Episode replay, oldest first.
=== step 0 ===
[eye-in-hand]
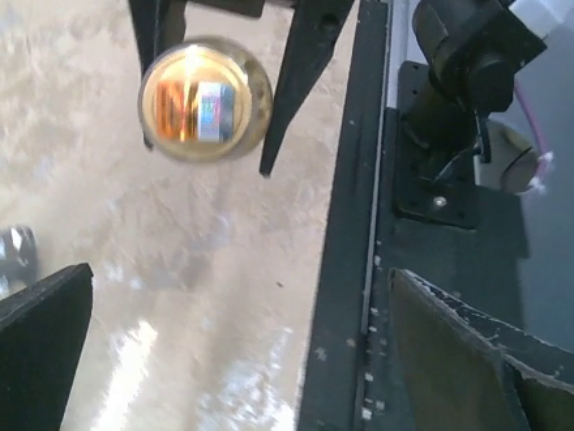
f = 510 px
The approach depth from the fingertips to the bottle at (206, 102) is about 2 inches.
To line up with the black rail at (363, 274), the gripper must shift right.
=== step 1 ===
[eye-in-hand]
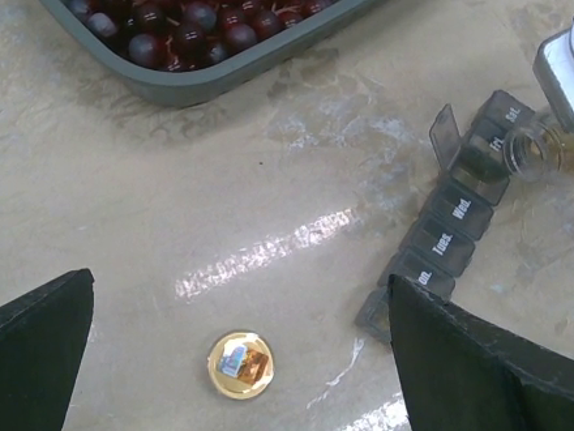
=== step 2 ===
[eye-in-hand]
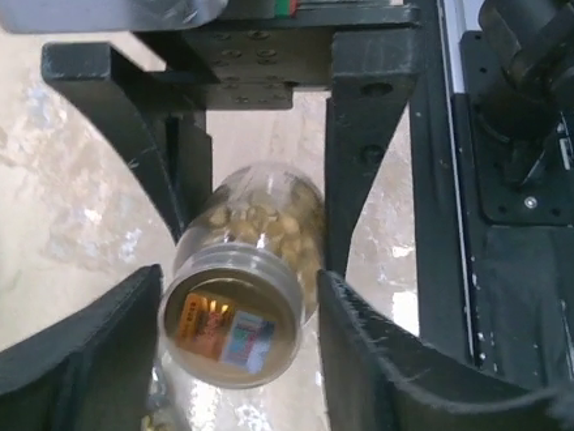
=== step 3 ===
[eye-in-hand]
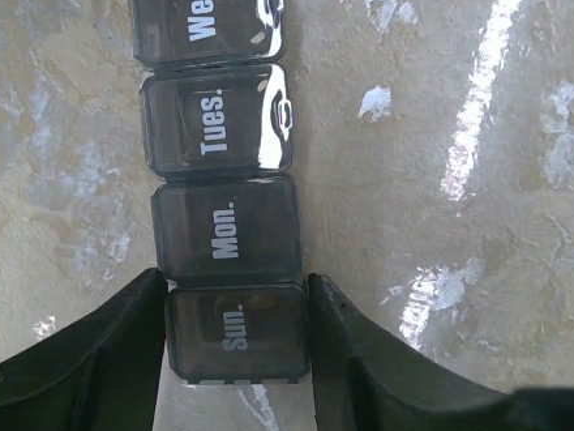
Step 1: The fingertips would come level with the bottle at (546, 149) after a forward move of 5 inches.
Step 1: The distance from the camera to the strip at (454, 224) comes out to 13 inches.
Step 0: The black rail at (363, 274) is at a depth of 15 inches.
